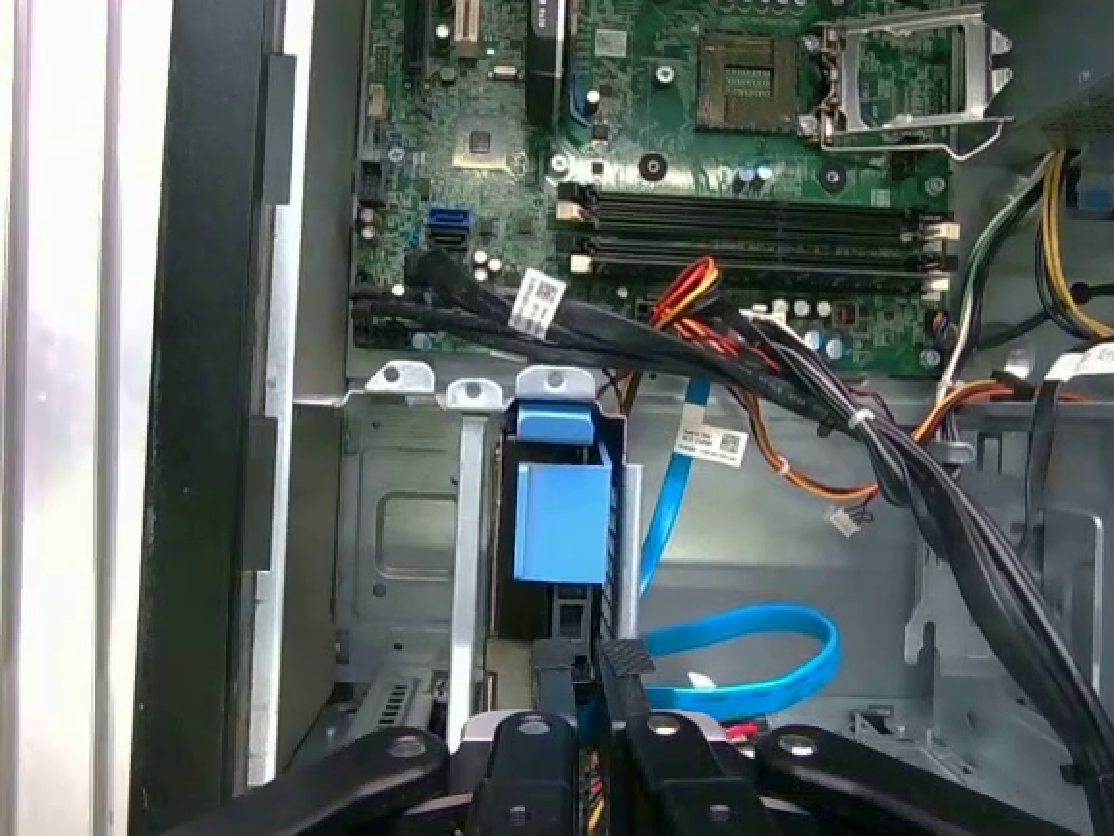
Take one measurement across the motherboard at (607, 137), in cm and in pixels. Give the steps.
Physical size: about 22.1 cm
Opposite edges: (361, 134), (903, 141)
Apparent size = sqrt((903 - 361)^2 + (141 - 134)^2) = 542 px
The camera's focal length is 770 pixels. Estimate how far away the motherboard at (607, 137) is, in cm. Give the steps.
Distance from the camera = focal length * physical size / apparent size = 770 * 22.1 / 542 = 31.4 cm
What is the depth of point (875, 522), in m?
0.327
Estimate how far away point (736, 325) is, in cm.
26.7
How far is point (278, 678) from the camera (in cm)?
15.9
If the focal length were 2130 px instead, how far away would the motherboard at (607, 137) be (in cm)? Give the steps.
Distance from the camera = focal length * physical size / apparent size = 2130 * 22.1 / 542 = 86.9 cm
